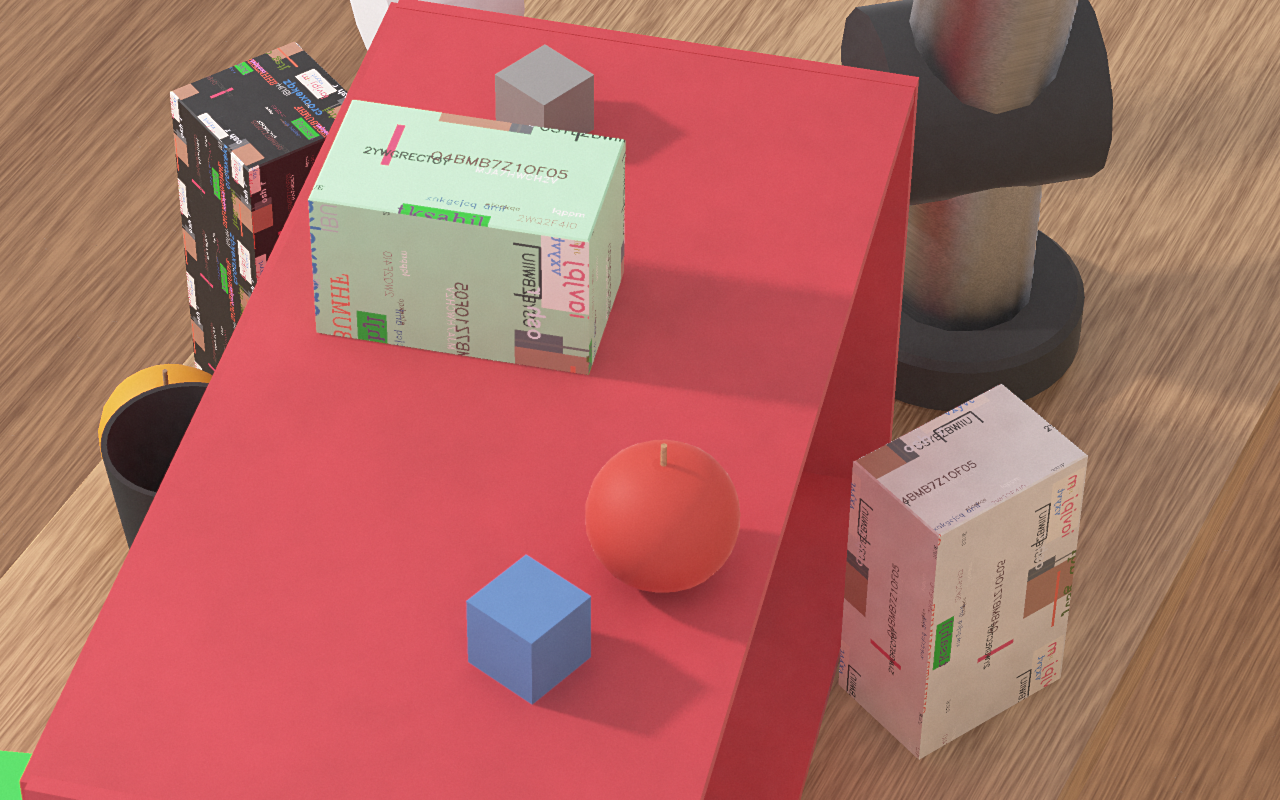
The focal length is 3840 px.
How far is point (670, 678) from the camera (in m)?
1.50
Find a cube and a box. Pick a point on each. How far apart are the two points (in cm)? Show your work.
Cube: at (546, 93), depth ≈ 172.4 cm
Box: at (960, 569), depth ≈ 175.3 cm
Gap across the image ≈ 28.6 cm
Depth gap = 175.3 - 172.4 = 2.9 cm
Distance = √(gap across the image² + depth gap²) = √(28.6² + 2.9²) = 28.7 cm
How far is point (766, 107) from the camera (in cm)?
176.9
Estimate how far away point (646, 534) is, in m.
1.50
